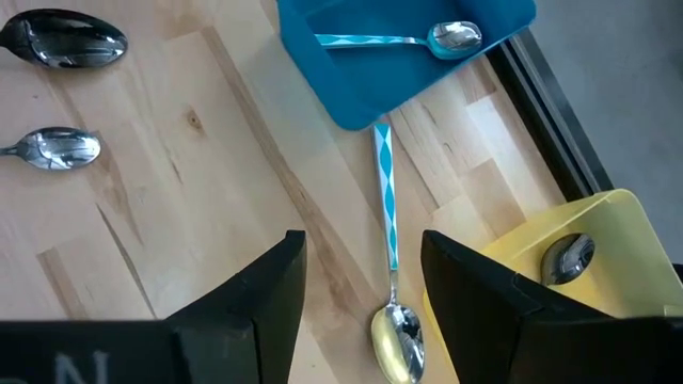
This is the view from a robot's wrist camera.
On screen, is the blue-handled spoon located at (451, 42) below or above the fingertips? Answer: The blue-handled spoon located at (451, 42) appears above the fingertips in the photo.
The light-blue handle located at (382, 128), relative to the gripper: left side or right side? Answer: right
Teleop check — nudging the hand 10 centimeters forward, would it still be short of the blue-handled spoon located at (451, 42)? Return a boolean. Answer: true
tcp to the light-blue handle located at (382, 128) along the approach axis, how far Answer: Around 0.192 meters forward.
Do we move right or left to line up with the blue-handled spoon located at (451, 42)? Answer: From what I can see, right.
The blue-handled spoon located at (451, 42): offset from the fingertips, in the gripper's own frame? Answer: Move 0.090 meters right, 0.070 meters up and 0.241 meters forward.
